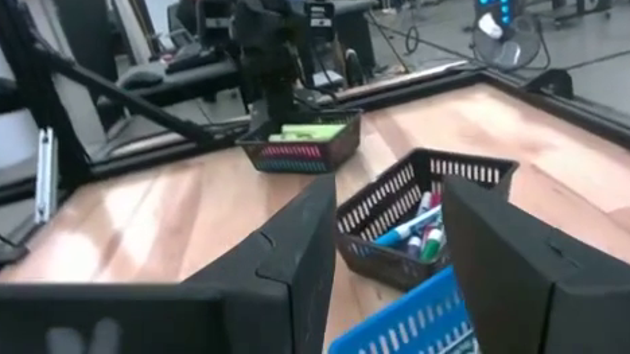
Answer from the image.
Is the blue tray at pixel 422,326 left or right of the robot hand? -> It's right for the blue tray at pixel 422,326.
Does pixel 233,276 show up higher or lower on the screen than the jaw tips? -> Pixel 233,276 is lower in the picture.
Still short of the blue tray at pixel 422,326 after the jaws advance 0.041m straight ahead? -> Yes.
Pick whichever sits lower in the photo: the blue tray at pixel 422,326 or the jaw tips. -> In the photo, the blue tray at pixel 422,326 appears lower than the jaw tips.
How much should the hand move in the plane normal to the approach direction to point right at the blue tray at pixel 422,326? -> Move 0.033m to the right and 0.152m down.
